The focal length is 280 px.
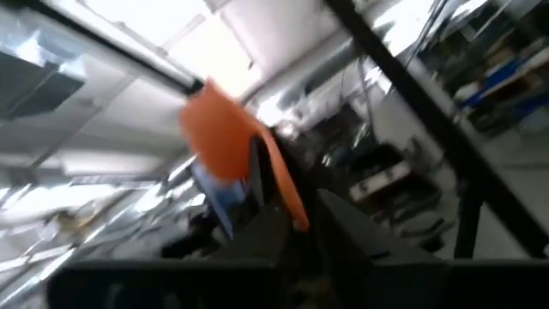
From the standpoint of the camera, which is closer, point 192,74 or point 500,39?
point 192,74

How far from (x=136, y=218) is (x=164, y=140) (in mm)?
1641

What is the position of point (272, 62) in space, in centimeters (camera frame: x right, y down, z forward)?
(-6.1, -132.9, 388.9)

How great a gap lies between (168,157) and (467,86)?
4.848 metres

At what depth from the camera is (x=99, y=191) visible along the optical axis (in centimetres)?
390.7

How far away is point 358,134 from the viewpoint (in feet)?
15.558

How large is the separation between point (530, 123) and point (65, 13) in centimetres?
501.2

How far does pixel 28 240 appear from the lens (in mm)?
3685

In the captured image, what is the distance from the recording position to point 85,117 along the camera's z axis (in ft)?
9.422

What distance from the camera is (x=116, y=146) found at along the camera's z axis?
140.63 inches

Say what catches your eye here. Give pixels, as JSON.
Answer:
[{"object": "light blue cup", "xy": [221, 195]}]

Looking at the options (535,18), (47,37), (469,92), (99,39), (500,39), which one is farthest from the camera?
(469,92)

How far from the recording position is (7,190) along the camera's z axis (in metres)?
2.935

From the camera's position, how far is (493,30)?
149.34 inches

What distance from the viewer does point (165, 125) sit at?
3840mm

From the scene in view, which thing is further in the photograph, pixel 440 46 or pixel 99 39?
pixel 440 46

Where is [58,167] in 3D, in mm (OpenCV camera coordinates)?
(-2578, 126, 3248)

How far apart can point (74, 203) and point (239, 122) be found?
4631 mm
